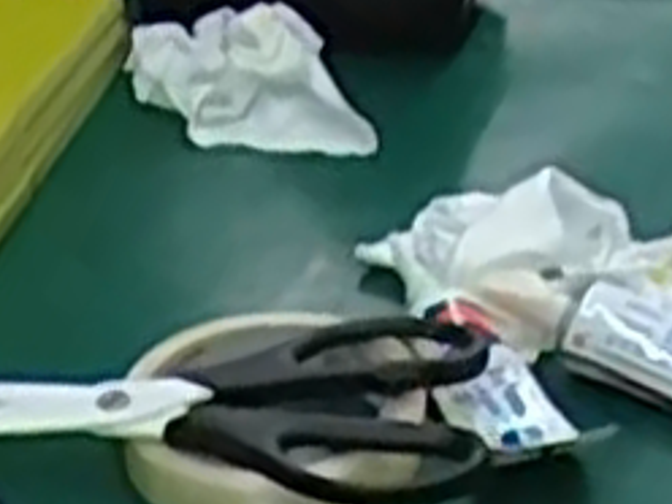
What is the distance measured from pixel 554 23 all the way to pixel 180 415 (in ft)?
1.32

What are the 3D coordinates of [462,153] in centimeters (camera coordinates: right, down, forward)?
(5.6, -4.4, 83.0)

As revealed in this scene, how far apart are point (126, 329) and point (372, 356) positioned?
5.68 inches

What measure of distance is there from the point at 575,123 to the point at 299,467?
12.53 inches

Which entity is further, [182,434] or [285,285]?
[285,285]

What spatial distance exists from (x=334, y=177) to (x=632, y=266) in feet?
0.55

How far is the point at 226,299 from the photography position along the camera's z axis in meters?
0.73

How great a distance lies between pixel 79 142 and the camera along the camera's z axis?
0.81 meters

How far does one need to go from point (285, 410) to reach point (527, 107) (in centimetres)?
31.5

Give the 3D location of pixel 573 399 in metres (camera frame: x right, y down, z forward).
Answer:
(0.077, 0.048, 0.606)

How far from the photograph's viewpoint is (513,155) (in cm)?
81.5

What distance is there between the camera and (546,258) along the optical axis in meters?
0.66

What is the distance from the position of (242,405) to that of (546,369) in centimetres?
11.2

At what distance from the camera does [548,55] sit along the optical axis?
2.913ft

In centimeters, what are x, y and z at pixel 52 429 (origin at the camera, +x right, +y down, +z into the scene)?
(-8.9, 5.6, 57.8)

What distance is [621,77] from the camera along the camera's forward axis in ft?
2.87

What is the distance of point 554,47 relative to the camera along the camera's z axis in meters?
0.89

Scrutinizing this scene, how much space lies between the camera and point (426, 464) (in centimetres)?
55.0

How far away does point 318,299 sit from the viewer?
0.71m
